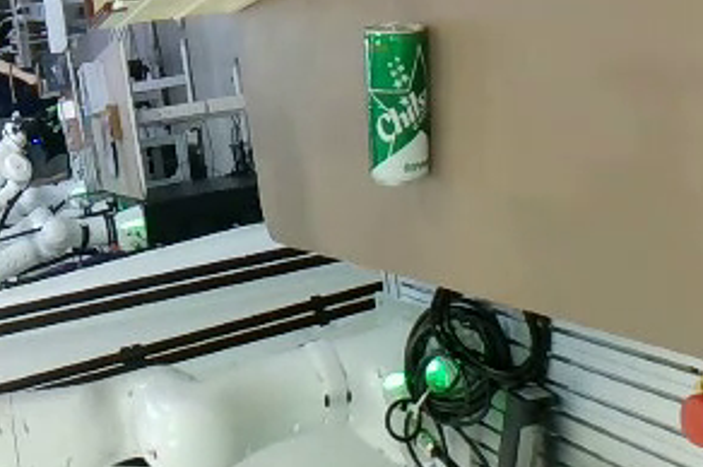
1. what length is the green can
I need it in centimetres. Tell me briefly.
Roughly 13.6 cm at its longest.
2. How wide should I open the fingers to get around the green can, in centimetres? Tell me briefly.
Approximately 4.9 cm.
3. Could you estimate how far the green can is from the camera, in centimetres? Tell me briefly.
69.5 cm or so.
